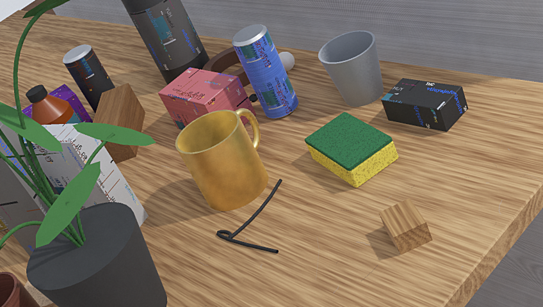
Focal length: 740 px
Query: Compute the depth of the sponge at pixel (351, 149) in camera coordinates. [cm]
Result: 89.2
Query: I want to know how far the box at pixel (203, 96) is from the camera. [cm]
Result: 106.8
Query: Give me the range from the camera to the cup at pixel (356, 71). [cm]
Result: 98.0
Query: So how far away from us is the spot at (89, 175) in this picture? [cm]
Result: 66.9
